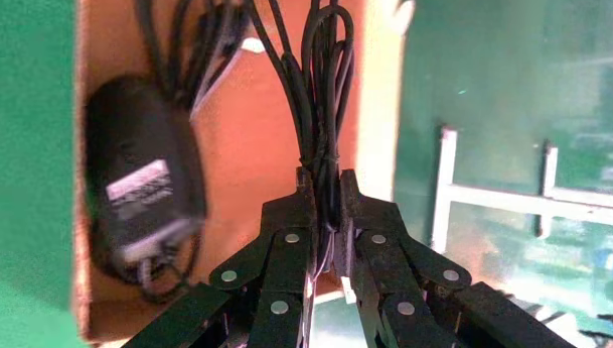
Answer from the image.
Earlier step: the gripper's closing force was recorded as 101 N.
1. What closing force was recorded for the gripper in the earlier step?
The recorded closing force was 101 N.
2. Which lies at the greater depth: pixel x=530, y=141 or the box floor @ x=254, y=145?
pixel x=530, y=141
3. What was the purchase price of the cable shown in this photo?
The photo cannot show that.
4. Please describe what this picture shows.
A black gripper holds a bundle of dark cable above an orange-brown box containing a black device with a pale label, with a green surface and white bars visible around it.
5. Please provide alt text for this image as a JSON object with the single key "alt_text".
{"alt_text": "Black gripper jaws grasping a bundled dark cable over an open orange-brown box."}
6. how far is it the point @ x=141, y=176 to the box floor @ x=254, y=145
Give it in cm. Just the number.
9.0
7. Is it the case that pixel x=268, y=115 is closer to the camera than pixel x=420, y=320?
No.
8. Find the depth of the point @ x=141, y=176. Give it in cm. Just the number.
25.5
